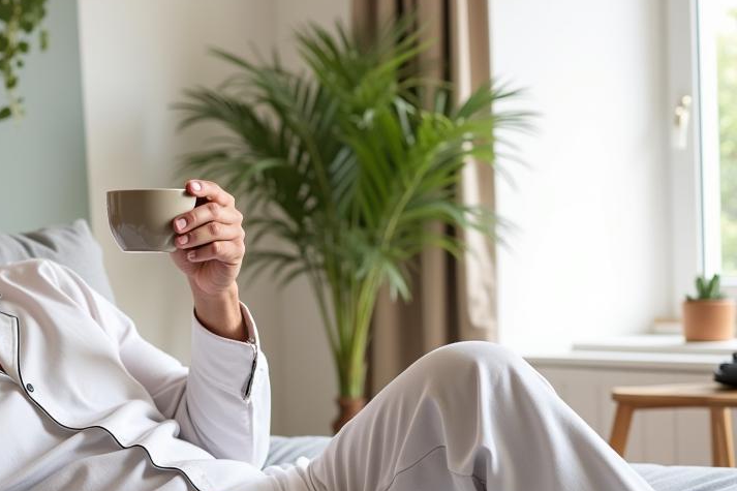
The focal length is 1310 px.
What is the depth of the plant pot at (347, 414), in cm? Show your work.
Opposite edges: (332, 431), (365, 399)
Physical span ≈ 13.4 cm
Apparent span = sqrt((365 - 332)^2 + (431 - 399)^2) = 46 px
Depth = focal length * physical span / apparent span = 1310 * 13.4 / 46 = 381.6 cm
